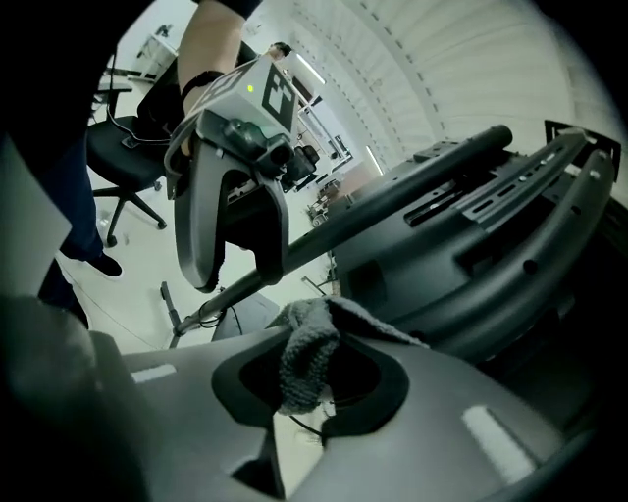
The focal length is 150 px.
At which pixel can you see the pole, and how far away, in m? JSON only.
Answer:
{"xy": [392, 196], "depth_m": 0.217}

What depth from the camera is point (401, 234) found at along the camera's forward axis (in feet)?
0.886

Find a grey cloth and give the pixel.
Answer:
(309, 363)

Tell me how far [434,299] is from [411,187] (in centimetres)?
17.2

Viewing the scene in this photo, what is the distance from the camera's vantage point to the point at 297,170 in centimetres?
229.1

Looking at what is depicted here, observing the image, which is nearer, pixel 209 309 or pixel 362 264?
pixel 362 264

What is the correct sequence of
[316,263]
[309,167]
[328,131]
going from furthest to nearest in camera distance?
[328,131]
[316,263]
[309,167]

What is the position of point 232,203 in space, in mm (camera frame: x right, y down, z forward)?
(-88, -51, 143)

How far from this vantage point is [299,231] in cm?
303.1

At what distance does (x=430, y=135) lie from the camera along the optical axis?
158.8 cm

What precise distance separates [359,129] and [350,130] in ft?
0.913

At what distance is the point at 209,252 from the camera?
73 millimetres

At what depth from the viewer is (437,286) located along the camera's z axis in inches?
6.49

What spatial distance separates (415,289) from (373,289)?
0.066 meters

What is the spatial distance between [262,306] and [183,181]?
0.560 m

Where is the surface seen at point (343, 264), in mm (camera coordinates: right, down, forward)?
(65, 29, 318)

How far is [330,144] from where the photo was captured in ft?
13.515

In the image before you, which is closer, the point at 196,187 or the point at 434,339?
the point at 196,187

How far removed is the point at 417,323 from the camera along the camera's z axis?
0.153 metres
